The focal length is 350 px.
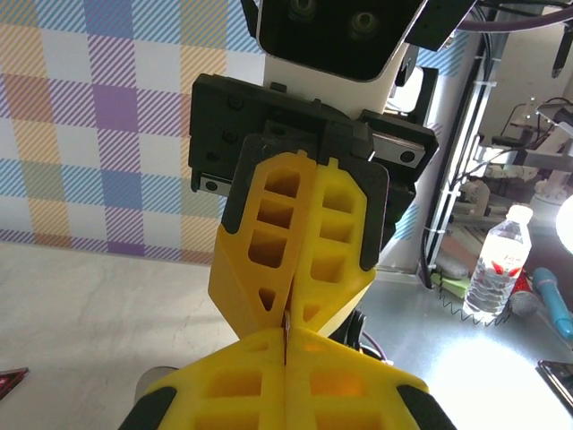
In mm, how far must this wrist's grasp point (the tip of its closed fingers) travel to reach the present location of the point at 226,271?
27

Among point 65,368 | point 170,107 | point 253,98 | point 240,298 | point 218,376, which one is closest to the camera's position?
point 218,376

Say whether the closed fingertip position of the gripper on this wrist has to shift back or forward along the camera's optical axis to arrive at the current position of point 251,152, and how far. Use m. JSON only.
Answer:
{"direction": "forward", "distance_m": 0.024}

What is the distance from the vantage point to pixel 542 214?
1112 millimetres

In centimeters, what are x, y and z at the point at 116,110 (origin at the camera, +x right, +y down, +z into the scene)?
(-33.5, -21.5, 71.2)

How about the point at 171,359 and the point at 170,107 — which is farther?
the point at 170,107

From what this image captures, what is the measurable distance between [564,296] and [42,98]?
1.19 meters

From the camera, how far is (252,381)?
0.07m

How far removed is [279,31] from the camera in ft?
0.37

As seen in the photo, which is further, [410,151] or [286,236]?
[410,151]

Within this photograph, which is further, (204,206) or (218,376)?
(204,206)

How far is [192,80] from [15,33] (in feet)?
1.10

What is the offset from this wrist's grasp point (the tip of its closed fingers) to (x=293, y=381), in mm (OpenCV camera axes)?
(1, -4, -27)

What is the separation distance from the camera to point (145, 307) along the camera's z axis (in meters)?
0.61

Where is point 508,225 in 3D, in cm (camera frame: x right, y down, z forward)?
(40.4, 1.6, 61.8)

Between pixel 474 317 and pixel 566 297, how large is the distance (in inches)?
10.60

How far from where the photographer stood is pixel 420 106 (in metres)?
0.45

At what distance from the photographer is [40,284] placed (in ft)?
2.09

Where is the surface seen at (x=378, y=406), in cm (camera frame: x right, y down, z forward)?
(1.6, 3.2, 5.9)

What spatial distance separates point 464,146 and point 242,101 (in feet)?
2.19

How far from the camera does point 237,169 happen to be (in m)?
0.11

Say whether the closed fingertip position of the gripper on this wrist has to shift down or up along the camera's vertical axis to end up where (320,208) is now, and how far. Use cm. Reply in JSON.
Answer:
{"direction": "up", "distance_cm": 3.8}

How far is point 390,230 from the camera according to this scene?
0.540ft

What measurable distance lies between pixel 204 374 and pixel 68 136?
82.0 cm

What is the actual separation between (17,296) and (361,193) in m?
0.70

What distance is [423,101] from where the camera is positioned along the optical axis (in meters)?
0.44

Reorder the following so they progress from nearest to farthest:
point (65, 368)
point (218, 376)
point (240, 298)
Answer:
1. point (218, 376)
2. point (240, 298)
3. point (65, 368)
